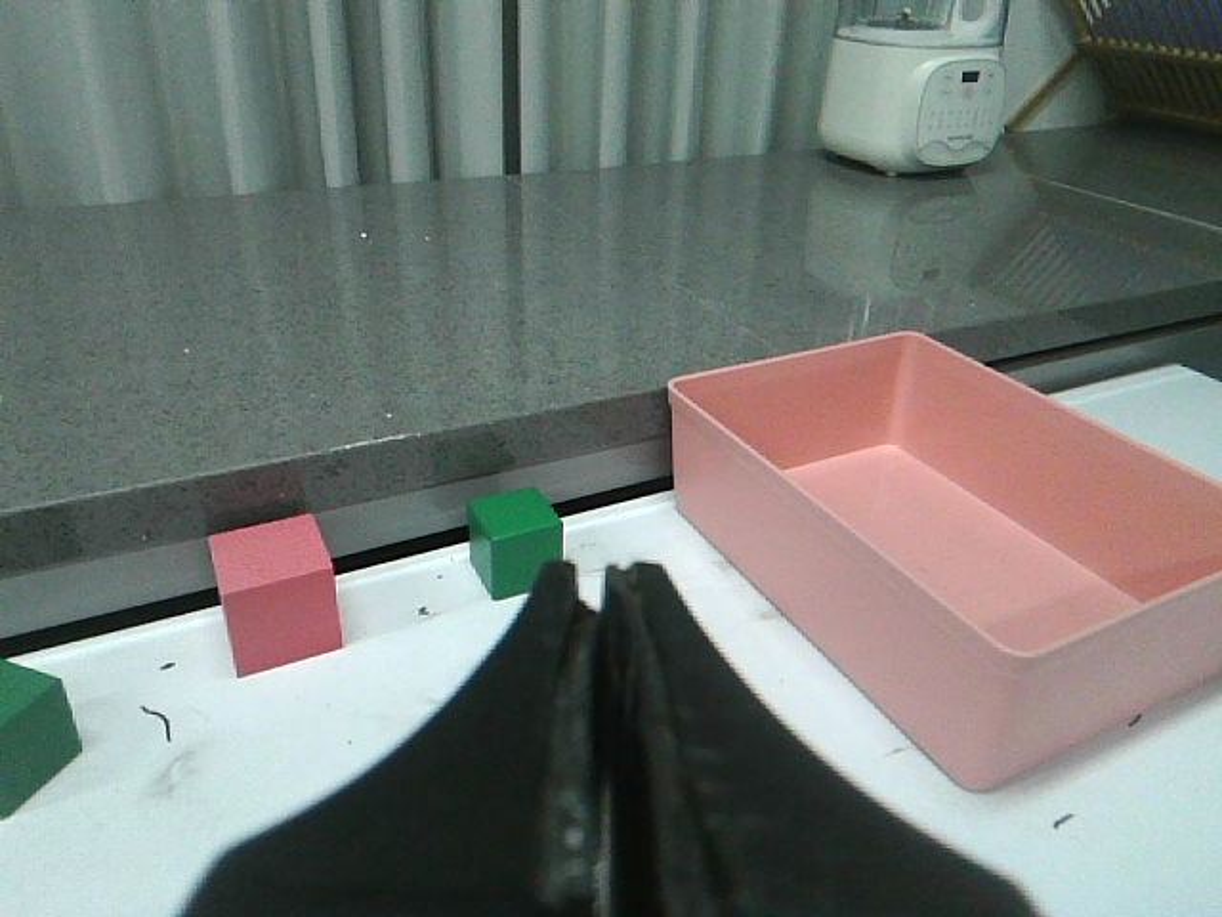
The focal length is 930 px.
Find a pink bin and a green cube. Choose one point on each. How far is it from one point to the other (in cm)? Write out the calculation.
Pink bin: at (1003, 564), depth ≈ 65.1 cm
Green cube: at (516, 524), depth ≈ 59.3 cm
Offset in the image plane ≈ 33.3 cm
Depth offset = 65.1 - 59.3 = 5.8 cm
Straight-line distance = √(offset in the image plane² + depth offset²) = √(33.3² + 5.8²) = 33.8 cm
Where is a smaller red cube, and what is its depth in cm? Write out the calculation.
Location: (273, 568)
Opposite edges: (263, 523), (293, 659)
Span in pixels = √((293 - 263)² + (659 - 523)²) = 139 px
Actual span ≈ 8.2 cm
Depth = focal length · actual span / span in pixels = 930 · 8.2 / 139 = 54.9 cm
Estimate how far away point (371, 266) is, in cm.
87.5
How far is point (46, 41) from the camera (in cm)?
94.9
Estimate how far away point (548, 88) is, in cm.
119.5
